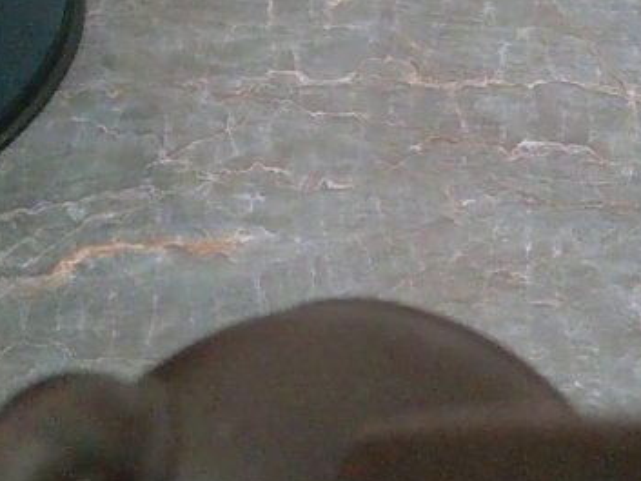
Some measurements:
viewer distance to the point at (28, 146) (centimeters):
36.4
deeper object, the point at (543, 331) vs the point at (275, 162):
point at (275, 162)
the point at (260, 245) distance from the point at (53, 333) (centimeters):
9.5
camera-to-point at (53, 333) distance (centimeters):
31.8
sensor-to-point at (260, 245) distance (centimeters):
32.4
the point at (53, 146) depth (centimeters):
36.2
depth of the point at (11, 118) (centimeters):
36.1
